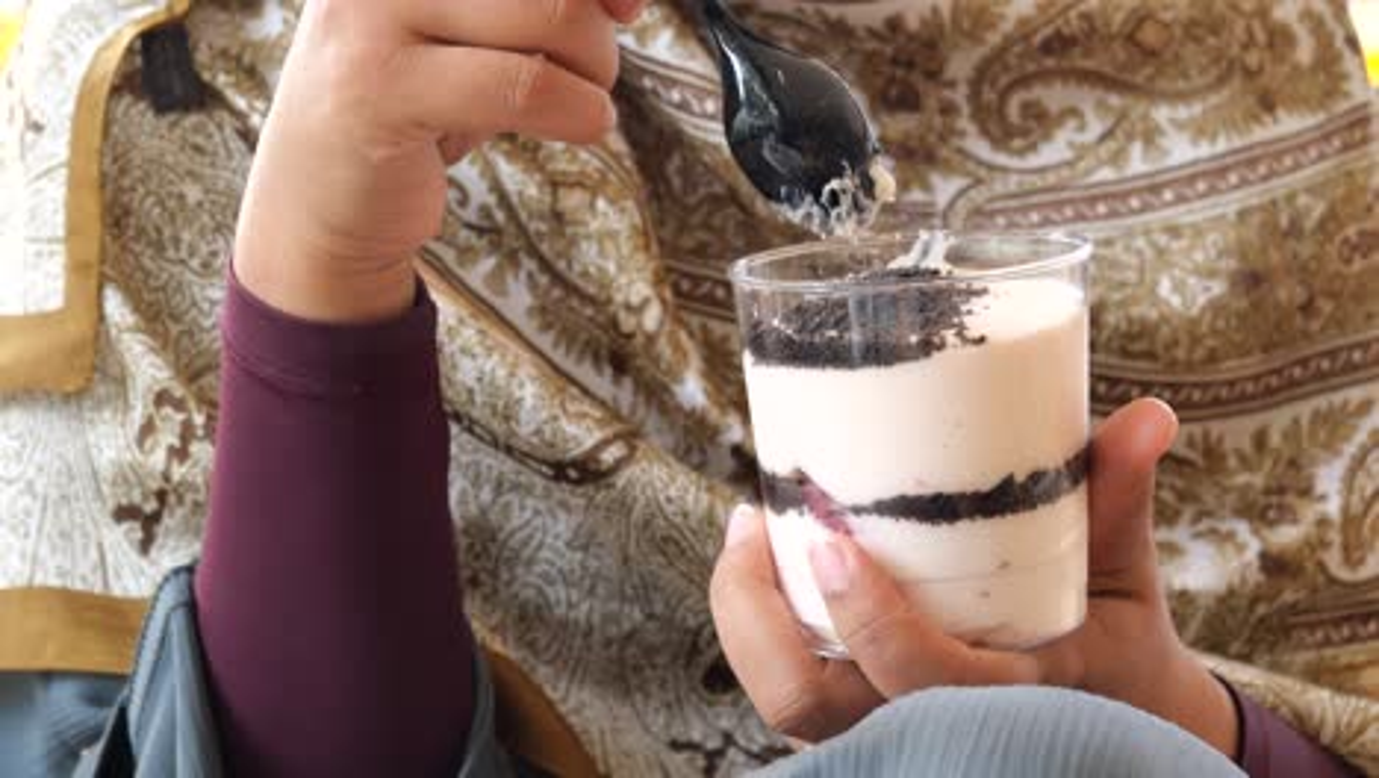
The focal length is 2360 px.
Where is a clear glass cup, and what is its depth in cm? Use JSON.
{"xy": [926, 422], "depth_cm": 47.2}
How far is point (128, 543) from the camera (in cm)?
63.6
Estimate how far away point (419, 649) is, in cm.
57.4
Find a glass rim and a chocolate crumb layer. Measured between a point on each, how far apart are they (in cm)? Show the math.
Glass rim: at (909, 240), depth ≈ 51.1 cm
Chocolate crumb layer: at (935, 502), depth ≈ 47.9 cm
Difference across the image ≈ 5.5 cm
Depth difference = 51.1 - 47.9 = 3.2 cm
Total distance = √(difference across the image² + depth difference²) = √(5.5² + 3.2²) = 6.4 cm
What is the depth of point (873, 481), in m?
0.48
